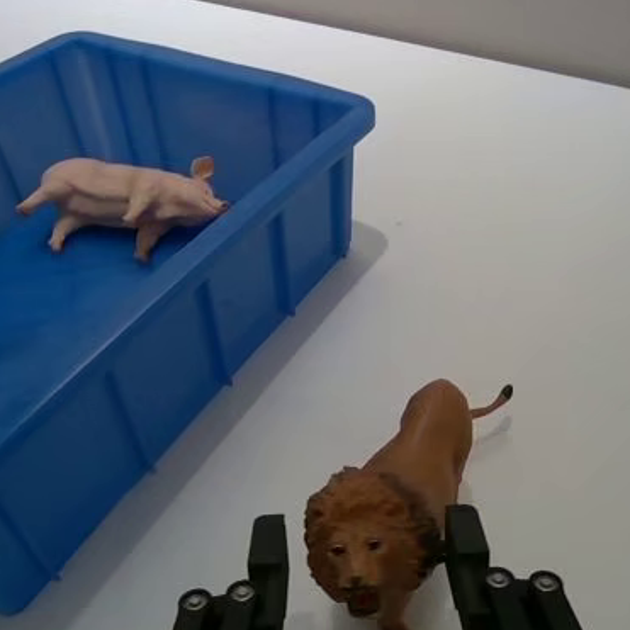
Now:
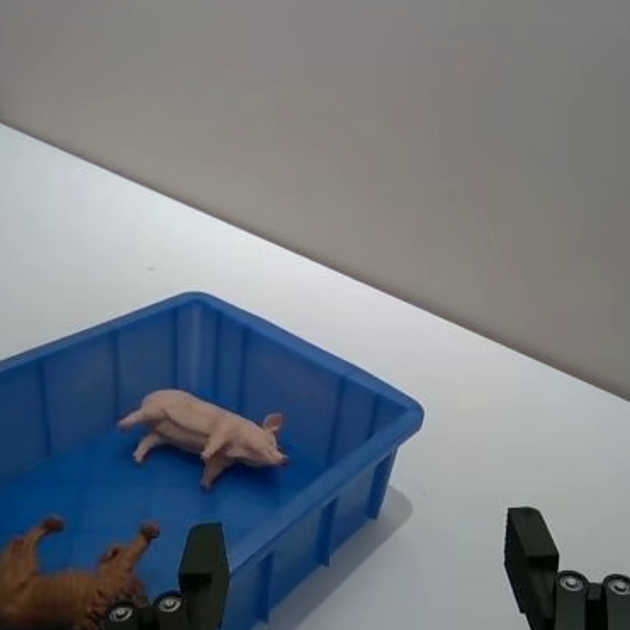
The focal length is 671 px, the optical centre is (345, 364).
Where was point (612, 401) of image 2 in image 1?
[609, 91]
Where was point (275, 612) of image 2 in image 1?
[240, 375]
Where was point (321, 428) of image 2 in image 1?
[263, 168]
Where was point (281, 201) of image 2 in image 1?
out of view
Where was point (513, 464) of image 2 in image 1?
[501, 175]
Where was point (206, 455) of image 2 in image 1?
[130, 221]
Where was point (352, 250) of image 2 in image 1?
out of view
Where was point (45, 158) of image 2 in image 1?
out of view
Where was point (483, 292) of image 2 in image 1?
out of view
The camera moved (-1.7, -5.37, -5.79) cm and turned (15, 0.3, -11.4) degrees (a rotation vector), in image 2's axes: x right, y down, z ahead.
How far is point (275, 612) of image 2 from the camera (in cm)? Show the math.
In image 1: (240, 375)
Lens distortion: small
Corrected for the turn = (240, 375) rotated by (-15, -0.3, 11.4) degrees = (215, 532)
Shift in y = 532 - 612 = -80 px
Pixels from centre = 532 - 364 = 168 px
Depth = (focal length × move down - pixels from centre × move ahead) / shift = (671 × (-5.37) - 168 × (-5.79)) / (-80) = (-3603.27 - (-972.72)) / (-80) = -2630.55 / (-80) = 32.9 cm
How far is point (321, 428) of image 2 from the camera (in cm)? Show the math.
In image 1: (263, 168)
Lens distortion: small
Corrected for the turn = (263, 168) rotated by (-15, -0.3, 11.4) degrees = (285, 336)
Shift in y = 336 - 428 = -92 px
Pixels from centre = 336 - 364 = -28 px
Depth = (focal length × move down - pixels from centre × move ahead) / shift = (671 × (-5.37) - (-28) × (-5.79)) / (-92) = (-3603.27 - 162.12) / (-92) = -3765.39 / (-92) = 40.9 cm
